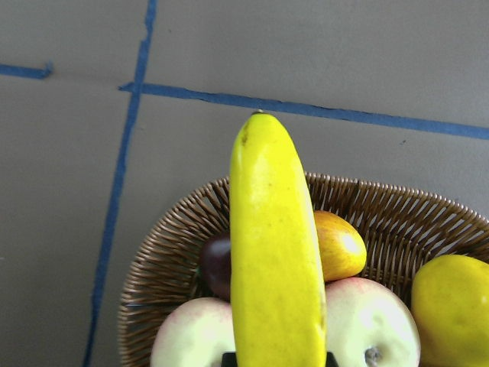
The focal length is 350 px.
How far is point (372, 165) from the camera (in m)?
0.306
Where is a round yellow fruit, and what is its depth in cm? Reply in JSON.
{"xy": [341, 245], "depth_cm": 24.5}
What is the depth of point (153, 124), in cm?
32.3
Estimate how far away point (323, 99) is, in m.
0.315
